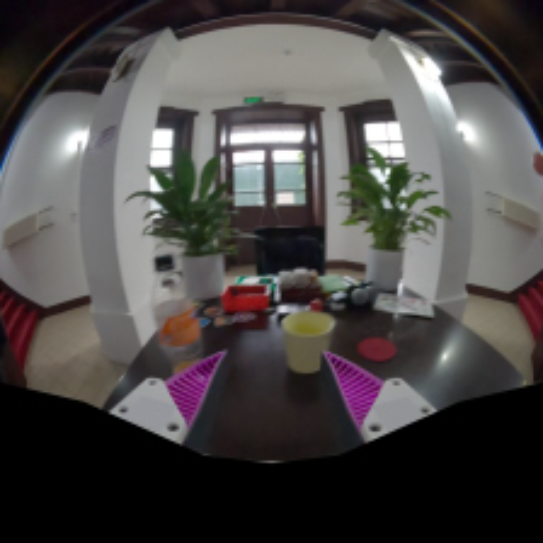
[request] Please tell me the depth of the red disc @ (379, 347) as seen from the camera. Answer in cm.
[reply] Roughly 35.1 centimetres.
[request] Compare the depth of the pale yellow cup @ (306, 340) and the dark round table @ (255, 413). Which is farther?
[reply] That would be the pale yellow cup.
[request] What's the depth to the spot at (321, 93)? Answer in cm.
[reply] Somewhere near 283.7 centimetres.
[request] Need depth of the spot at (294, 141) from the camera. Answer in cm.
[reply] Depth: 344.5 centimetres.
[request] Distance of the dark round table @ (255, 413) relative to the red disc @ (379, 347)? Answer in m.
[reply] Around 0.259 metres.
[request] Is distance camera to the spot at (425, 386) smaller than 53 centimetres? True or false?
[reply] True
